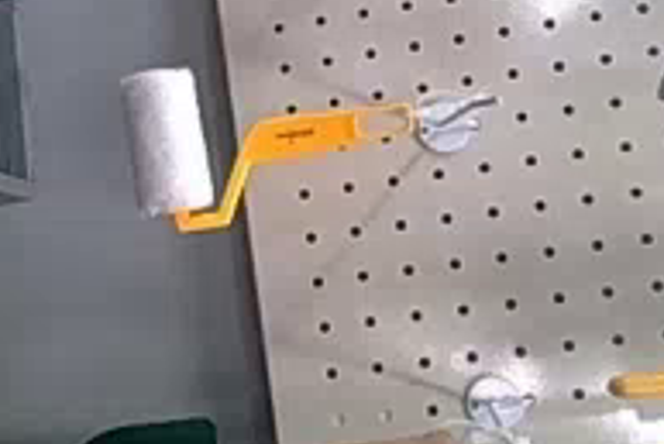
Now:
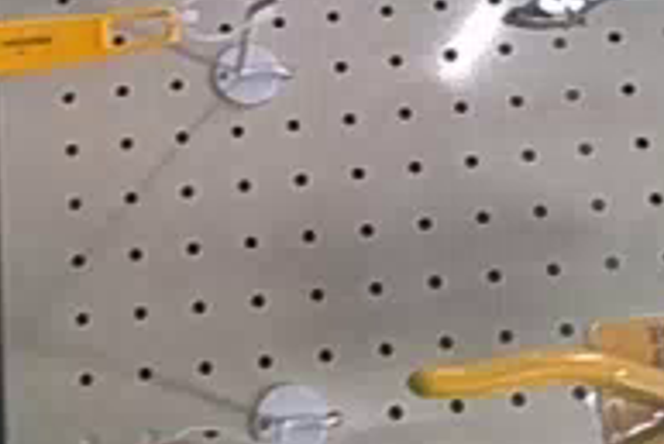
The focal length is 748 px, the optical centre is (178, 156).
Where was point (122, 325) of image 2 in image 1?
[356, 331]
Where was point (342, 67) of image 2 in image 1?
[522, 117]
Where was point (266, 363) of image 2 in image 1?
[473, 358]
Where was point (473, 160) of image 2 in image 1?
[637, 191]
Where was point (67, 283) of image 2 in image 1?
[310, 301]
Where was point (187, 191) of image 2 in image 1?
[401, 224]
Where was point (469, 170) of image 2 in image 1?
[634, 200]
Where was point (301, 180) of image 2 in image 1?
[493, 213]
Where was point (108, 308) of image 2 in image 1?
[344, 318]
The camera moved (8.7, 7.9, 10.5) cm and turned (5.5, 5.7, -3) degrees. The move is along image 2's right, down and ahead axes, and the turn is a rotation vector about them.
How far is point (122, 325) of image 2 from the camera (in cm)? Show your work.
Match in image 1: (356, 331)
Lens distortion: small
Without the rotation = (356, 331) rotated by (-5.5, -5.7, 3) degrees = (271, 412)
Shift in x = 271 - 122 = 149 px
Pixels from centre = 271 - 178 = 93 px
Depth = (focal length * move right - pixels from centre * move ahead) / shift = (748 * 8.7 - 93 * 10.5) / 149 = (6507.6 - 976.5) / 149 = 5531.1 / 149 = 37.1 cm
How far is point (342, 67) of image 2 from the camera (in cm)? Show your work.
Match in image 1: (522, 117)
Lens distortion: small
Without the rotation = (522, 117) rotated by (-5.5, -5.7, 3) degrees = (435, 204)
Shift in y = 204 - 67 = 137 px
Pixels from centre = 204 - 156 = 48 px
Depth = (focal length * move down - pixels from centre * move ahead) / shift = (748 * 7.9 - 48 * 10.5) / 137 = (5909.2 - 504) / 137 = 5405.2 / 137 = 39.5 cm
